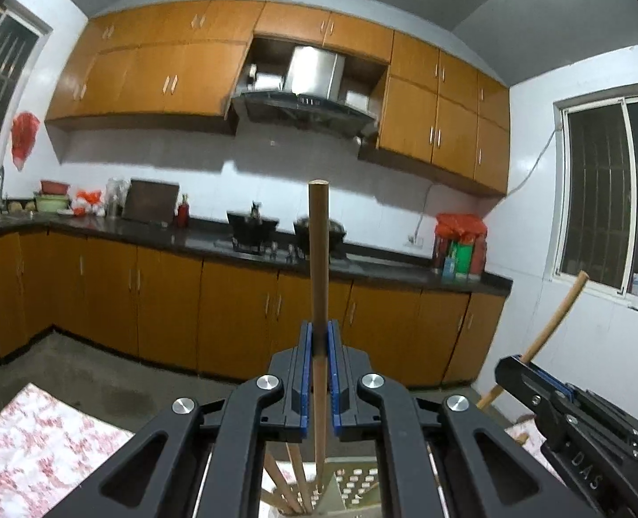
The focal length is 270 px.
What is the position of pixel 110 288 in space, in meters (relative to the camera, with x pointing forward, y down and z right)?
(1.181, 0.159, -1.143)

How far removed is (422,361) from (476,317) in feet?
1.52

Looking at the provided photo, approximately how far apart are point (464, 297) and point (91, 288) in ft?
7.32

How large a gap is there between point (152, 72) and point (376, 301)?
1.98 meters

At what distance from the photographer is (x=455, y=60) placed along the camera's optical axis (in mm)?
1471

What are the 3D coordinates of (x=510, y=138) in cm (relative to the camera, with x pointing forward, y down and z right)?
(163.7, -96.8, 153.2)

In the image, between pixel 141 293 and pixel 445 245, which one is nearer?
pixel 141 293

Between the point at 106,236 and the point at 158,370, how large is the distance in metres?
0.81

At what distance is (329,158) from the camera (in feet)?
6.02

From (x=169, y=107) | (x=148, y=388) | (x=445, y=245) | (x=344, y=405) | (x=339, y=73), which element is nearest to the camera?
(x=344, y=405)

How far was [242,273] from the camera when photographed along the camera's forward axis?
4.246 feet

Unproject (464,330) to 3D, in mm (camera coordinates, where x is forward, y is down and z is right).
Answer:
(1559, 462, 941)

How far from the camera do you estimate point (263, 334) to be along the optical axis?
1355 mm

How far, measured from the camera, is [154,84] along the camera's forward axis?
1.21 metres

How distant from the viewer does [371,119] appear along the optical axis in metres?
1.41

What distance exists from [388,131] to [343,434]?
1.71 meters

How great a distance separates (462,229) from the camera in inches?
71.48

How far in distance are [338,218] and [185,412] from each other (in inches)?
74.01

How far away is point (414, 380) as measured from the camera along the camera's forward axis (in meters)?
1.57

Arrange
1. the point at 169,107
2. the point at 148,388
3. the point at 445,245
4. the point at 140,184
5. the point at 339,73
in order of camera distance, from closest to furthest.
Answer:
the point at 148,388 < the point at 169,107 < the point at 339,73 < the point at 140,184 < the point at 445,245

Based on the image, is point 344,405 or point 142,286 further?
point 142,286

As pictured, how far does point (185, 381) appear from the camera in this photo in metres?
1.29

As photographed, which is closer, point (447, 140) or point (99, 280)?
point (99, 280)
